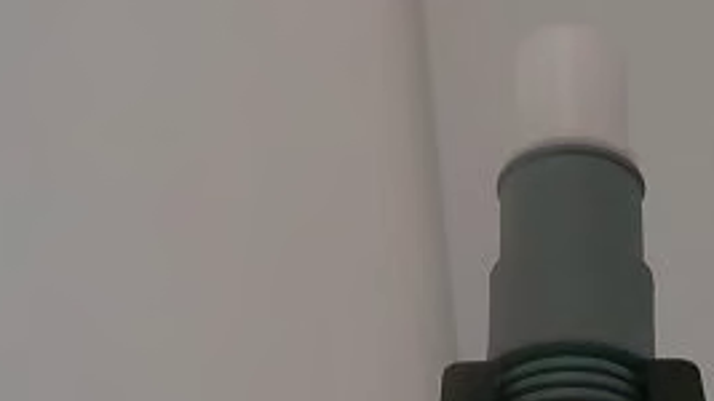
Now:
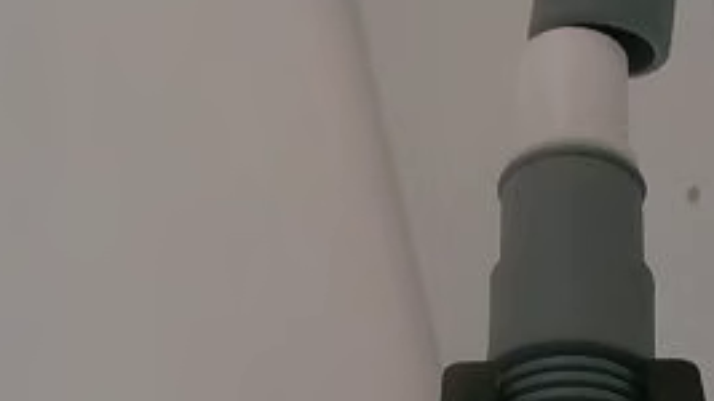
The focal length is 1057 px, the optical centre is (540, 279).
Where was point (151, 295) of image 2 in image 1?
[176, 146]
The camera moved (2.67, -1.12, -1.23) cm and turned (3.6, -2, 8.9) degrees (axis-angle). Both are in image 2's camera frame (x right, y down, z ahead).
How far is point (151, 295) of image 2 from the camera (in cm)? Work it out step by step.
Match in image 1: (176, 146)
Lens distortion: small
Corrected for the turn = (176, 146) rotated by (-3.6, 2, -8.9) degrees = (207, 268)
Disparity in x = 207 - 151 = 56 px
Pixels from centre = 207 - 540 = -333 px
Depth = (focal length × move right - pixels from centre × move ahead) / disparity = (1057 × 2.67 - (-333) × (-1.23)) / 56 = (2822.19 - 409.59) / 56 = 2412.6 / 56 = 43.1 cm
